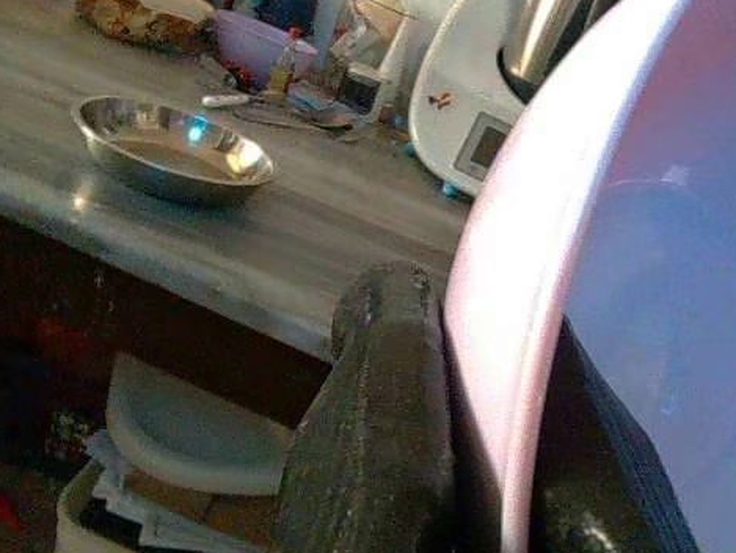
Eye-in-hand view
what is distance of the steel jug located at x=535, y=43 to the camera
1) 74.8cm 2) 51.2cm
1
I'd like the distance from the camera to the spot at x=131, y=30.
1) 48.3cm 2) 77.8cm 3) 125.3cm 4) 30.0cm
2
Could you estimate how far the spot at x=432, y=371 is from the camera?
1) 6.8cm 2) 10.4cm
1
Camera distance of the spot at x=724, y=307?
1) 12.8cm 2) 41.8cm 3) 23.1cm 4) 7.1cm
1
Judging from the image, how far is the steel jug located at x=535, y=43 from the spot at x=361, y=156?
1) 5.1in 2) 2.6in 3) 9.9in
3
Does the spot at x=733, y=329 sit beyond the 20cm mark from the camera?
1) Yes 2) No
2
